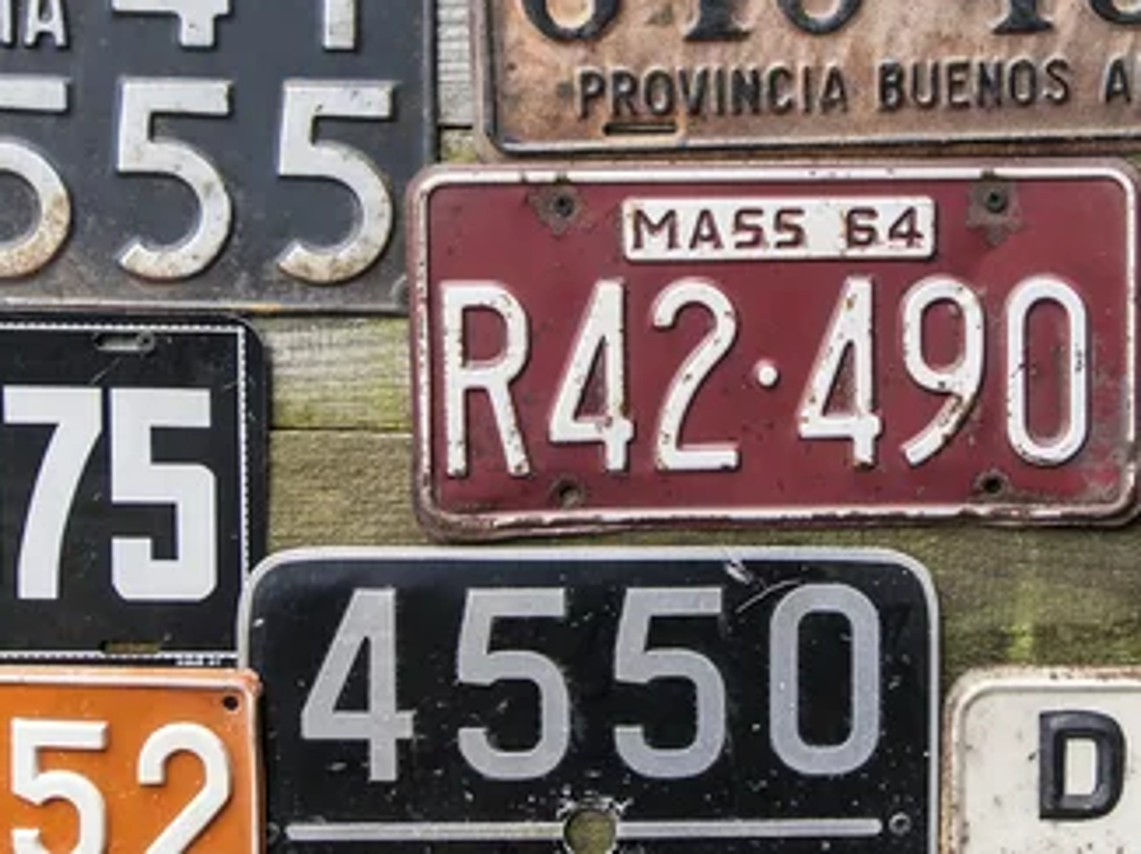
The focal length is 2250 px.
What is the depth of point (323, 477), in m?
0.990
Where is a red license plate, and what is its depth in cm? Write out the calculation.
Location: (775, 348)
Edge pixels: (418, 348), (1132, 341)
Span in pixels = sqrt((1132 - 418)^2 + (348 - 341)^2) = 714 px
Physical span: about 30.8 cm
Distance = focal length * physical span / span in pixels = 2250 * 30.8 / 714 = 97.1 cm
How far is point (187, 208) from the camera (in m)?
0.965
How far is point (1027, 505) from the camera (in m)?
0.983
